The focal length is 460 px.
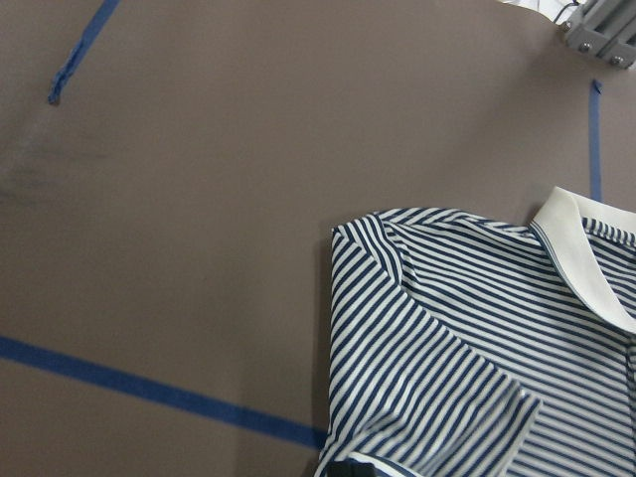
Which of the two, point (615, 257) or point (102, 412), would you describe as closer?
point (102, 412)

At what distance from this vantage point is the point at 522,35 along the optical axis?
0.423m

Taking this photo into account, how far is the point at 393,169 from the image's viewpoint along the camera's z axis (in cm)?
33.4

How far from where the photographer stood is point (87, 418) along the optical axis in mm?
232

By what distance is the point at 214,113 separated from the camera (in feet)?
1.050

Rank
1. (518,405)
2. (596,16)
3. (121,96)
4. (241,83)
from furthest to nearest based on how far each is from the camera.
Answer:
(596,16) > (241,83) > (121,96) > (518,405)

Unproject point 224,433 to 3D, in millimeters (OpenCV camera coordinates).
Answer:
(-49, 101, 242)

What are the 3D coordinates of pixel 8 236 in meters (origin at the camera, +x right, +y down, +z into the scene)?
(-0.174, -0.003, 0.259)

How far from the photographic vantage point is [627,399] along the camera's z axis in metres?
0.293

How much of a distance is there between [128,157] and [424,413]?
0.775ft

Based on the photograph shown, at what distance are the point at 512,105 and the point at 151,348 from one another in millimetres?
333

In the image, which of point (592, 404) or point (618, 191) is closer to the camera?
point (592, 404)

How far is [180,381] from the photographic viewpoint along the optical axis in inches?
9.78

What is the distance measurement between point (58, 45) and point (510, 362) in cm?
36.4

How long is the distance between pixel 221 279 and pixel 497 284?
181 mm

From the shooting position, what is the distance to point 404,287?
0.284m

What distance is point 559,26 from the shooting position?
434 millimetres

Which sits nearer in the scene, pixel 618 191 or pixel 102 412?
pixel 102 412

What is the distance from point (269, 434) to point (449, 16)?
1.230 ft

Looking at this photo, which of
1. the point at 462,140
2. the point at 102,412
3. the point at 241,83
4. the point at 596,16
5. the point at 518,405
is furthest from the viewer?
the point at 596,16

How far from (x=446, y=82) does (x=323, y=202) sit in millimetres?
160

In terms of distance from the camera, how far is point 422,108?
0.363 m

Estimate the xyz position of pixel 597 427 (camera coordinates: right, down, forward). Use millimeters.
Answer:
(172, 115, 283)
